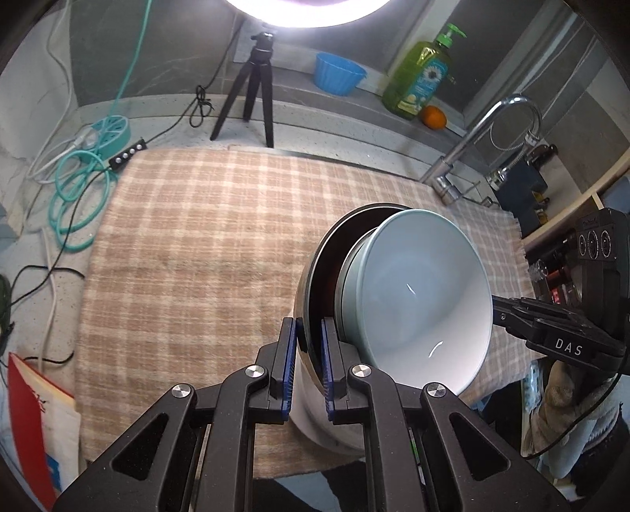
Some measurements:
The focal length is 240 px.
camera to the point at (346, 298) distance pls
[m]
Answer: 0.109m
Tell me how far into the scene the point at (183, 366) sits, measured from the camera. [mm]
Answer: 193mm
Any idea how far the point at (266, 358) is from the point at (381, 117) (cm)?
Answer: 54.5cm
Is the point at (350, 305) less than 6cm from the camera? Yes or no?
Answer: No
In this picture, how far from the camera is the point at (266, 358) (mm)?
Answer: 89mm
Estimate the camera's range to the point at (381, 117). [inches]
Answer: 18.0in
